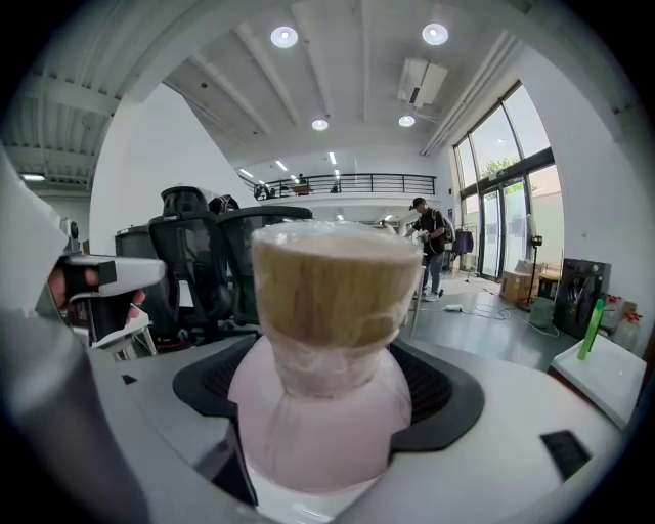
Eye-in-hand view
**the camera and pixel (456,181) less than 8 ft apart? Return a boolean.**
false

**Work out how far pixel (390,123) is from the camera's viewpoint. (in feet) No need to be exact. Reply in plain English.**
Around 13 ft.

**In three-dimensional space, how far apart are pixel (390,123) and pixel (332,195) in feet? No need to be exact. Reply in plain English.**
Around 11 ft, point to point.

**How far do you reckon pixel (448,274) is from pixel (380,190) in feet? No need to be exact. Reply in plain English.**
Straight line: 11 ft.

